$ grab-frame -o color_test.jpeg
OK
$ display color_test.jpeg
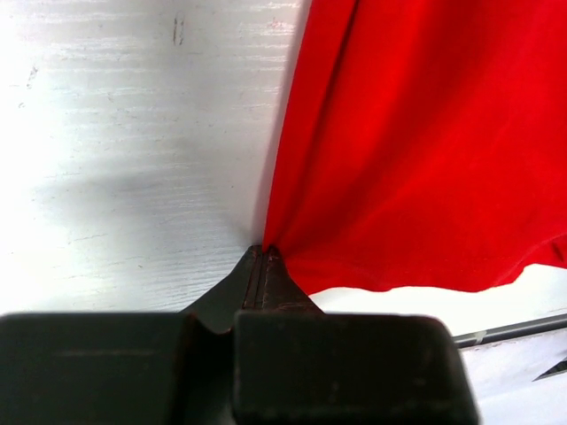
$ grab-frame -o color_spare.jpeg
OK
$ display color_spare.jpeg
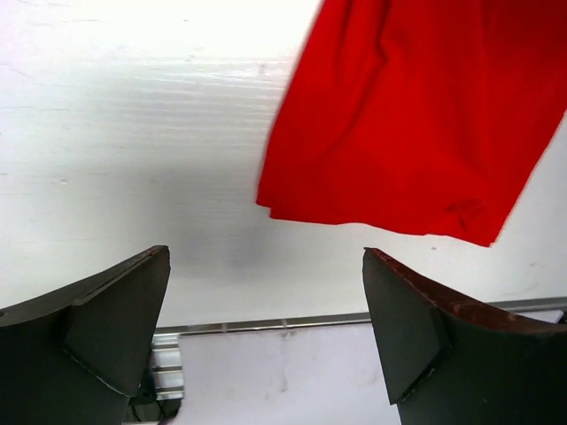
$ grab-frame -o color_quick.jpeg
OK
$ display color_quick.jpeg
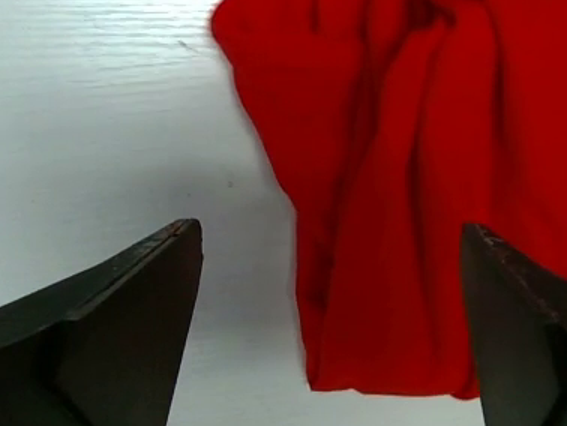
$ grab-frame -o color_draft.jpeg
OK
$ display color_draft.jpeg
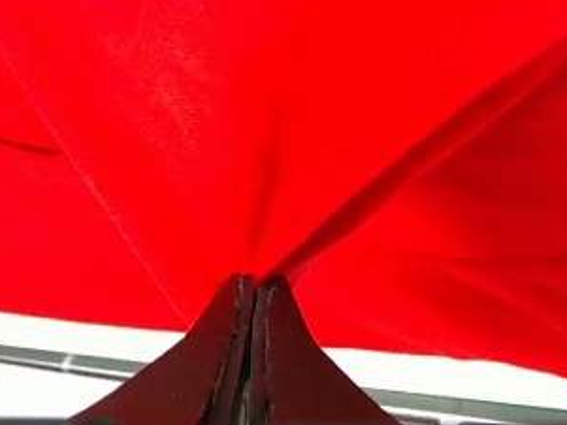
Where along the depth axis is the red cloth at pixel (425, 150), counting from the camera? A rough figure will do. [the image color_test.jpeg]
13 centimeters.

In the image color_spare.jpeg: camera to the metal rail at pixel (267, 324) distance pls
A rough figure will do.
30 centimeters.

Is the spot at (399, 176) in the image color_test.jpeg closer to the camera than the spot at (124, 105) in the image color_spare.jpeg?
Yep.

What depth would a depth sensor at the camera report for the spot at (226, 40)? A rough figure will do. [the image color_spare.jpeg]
20 centimeters.

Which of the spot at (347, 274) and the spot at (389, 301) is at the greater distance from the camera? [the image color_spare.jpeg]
The spot at (347, 274).

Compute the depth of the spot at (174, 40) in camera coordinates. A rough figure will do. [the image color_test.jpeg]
9 centimeters.

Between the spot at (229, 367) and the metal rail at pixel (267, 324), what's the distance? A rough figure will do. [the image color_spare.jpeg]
6 centimeters.

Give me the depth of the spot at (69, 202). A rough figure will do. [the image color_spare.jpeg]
23 centimeters.

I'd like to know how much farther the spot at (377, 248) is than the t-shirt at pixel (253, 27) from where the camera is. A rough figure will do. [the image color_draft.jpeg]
4 centimeters.

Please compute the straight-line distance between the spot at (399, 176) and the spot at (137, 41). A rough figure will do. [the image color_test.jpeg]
10 centimeters.

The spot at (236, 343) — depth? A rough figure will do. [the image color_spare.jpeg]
31 centimeters.

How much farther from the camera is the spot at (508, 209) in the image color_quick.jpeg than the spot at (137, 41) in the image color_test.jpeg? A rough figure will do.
14 centimeters.

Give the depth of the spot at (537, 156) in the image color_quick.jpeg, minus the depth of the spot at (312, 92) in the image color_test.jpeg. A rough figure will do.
12 centimeters.

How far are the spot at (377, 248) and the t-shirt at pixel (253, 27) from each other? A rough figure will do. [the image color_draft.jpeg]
9 centimeters.

